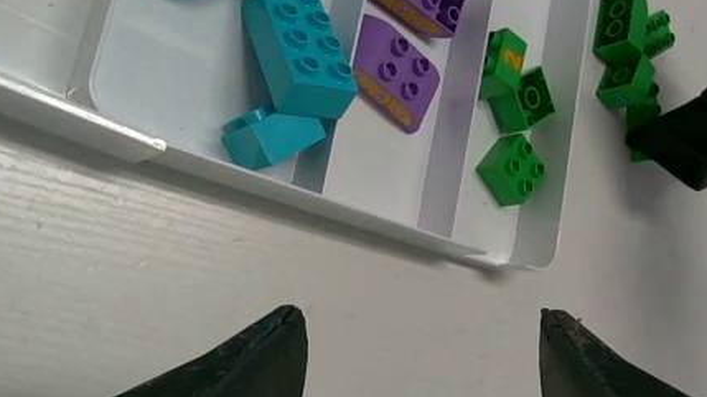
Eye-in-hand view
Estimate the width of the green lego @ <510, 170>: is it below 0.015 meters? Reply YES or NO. NO
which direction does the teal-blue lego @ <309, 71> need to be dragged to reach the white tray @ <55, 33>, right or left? left
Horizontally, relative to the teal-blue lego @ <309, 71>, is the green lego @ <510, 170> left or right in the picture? right
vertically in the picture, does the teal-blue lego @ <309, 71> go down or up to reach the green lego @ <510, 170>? down
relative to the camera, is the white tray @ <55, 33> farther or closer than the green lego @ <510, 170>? closer
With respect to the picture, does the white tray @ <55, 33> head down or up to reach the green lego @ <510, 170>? down
